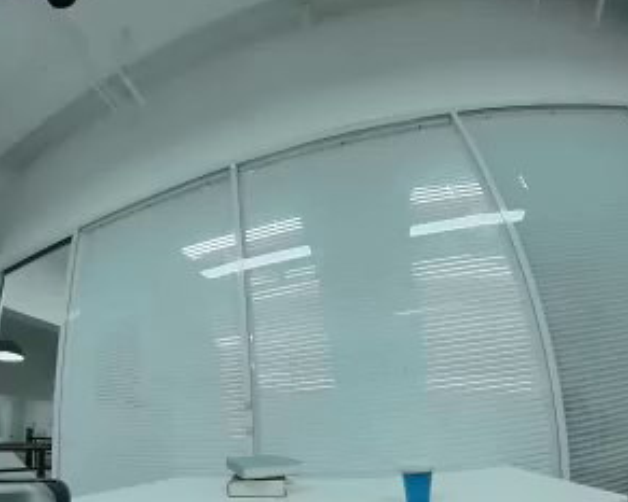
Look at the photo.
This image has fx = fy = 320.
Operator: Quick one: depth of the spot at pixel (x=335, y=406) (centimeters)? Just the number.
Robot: 106
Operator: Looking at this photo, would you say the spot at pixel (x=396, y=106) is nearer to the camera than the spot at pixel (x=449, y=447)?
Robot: no
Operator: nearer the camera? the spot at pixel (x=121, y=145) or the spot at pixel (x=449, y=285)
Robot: spot at pixel (x=449, y=285)
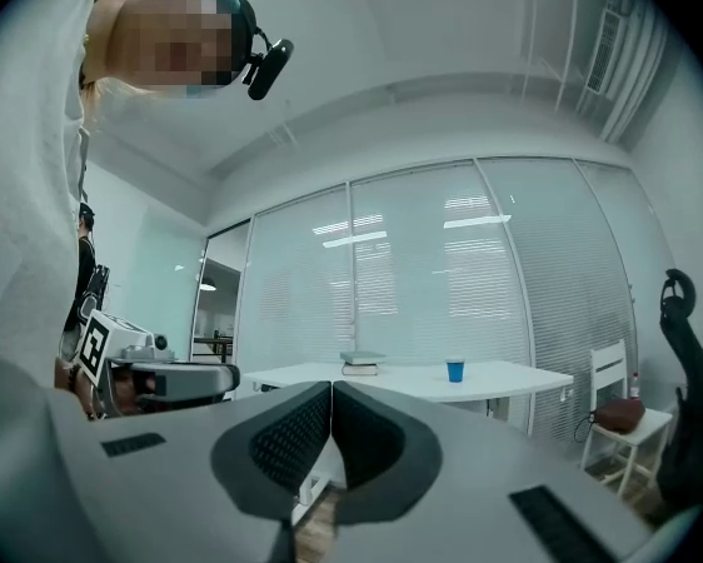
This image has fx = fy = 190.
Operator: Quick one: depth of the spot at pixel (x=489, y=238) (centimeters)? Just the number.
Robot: 111
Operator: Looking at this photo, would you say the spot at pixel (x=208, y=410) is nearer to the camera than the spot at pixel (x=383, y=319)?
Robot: yes
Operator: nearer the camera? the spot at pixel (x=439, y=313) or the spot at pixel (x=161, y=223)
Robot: spot at pixel (x=439, y=313)
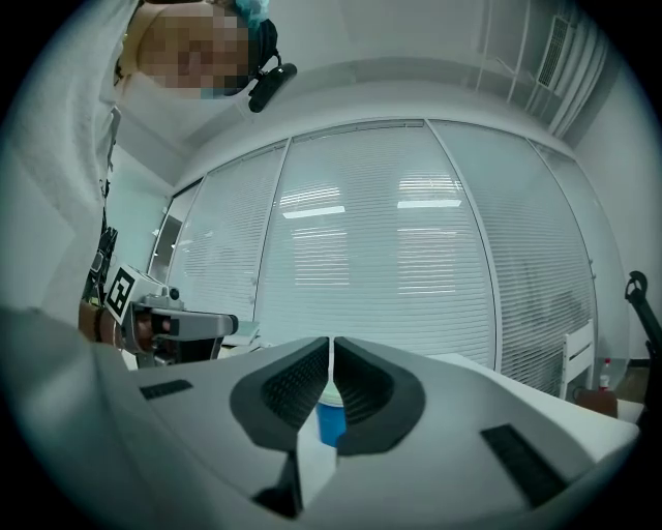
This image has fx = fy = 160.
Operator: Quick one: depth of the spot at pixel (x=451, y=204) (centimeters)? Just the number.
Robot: 62
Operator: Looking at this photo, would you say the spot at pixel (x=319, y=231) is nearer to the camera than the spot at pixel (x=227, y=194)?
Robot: yes
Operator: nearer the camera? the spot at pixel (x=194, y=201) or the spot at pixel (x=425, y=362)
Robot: spot at pixel (x=425, y=362)
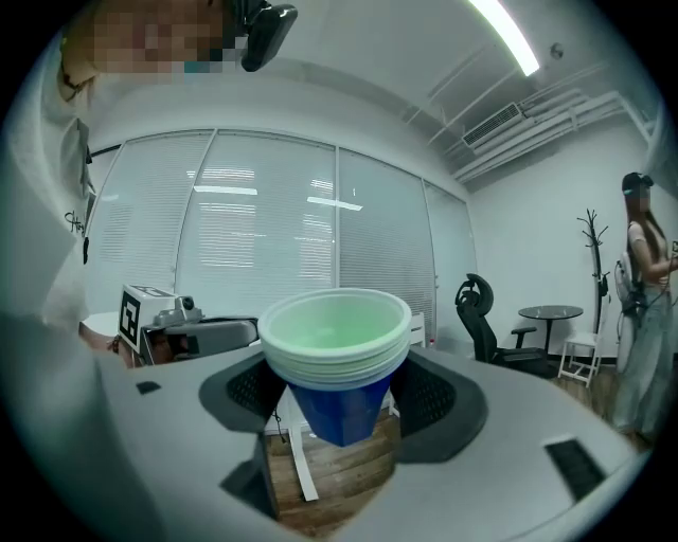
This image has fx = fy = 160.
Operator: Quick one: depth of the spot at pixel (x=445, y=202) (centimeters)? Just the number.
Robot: 182
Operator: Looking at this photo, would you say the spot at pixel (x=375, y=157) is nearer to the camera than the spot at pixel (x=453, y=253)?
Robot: yes
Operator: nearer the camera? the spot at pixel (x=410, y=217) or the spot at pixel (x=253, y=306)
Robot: spot at pixel (x=253, y=306)
